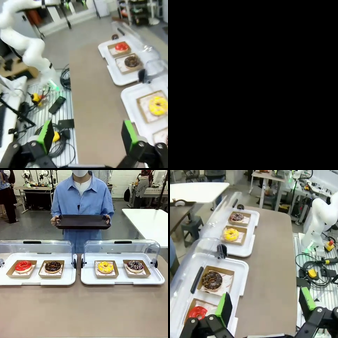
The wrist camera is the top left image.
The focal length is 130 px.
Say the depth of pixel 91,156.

about 46.7 centimetres

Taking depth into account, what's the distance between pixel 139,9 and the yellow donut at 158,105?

about 292.1 centimetres

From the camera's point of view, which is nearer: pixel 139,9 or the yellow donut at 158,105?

the yellow donut at 158,105

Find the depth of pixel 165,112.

about 45.7 centimetres

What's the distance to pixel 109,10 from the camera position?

about 358.0 centimetres

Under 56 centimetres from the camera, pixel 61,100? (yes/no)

no

